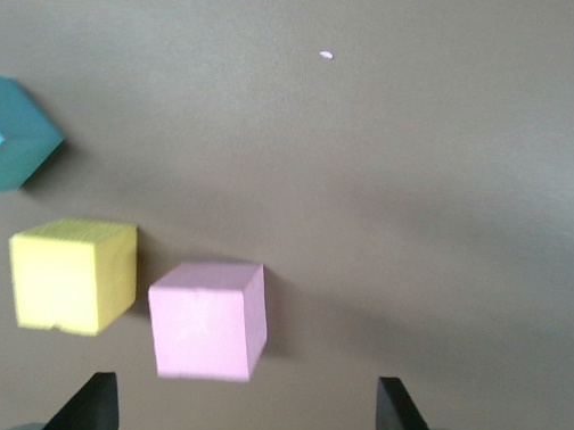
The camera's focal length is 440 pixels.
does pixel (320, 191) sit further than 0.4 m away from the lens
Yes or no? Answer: No
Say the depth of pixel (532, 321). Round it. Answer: Pixel (532, 321) appears at a camera distance of 0.31 m.
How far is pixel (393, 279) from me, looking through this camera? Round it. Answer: The camera depth at pixel (393, 279) is 0.31 m.
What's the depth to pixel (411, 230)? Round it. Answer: In this image, the depth of pixel (411, 230) is roughly 0.31 m.
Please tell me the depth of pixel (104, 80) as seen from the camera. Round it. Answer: In camera coordinates, pixel (104, 80) has a depth of 0.31 m.
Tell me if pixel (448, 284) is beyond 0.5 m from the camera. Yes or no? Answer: No
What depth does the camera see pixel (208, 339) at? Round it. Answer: Relative to the camera, pixel (208, 339) sits at a depth of 0.27 m.
